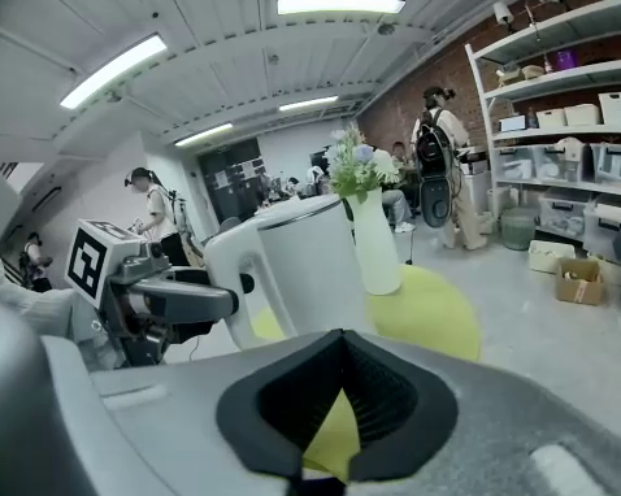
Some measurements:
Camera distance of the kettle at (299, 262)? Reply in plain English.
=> That's 0.209 meters.
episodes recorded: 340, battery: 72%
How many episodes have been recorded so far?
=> 340 episodes.
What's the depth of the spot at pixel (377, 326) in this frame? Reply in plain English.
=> 0.323 meters, roughly.
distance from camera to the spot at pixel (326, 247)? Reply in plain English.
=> I'd say 0.214 meters.
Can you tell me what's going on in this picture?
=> A gripper is holding a white kettle by its handle near a vase of flowers on a round yellow surface, in a busy room with people wearing backpacks and headgear and shelves of storage boxes.
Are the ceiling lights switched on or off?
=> The ceiling lights are switched on.
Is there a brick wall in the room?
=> Yes, behind the shelves.
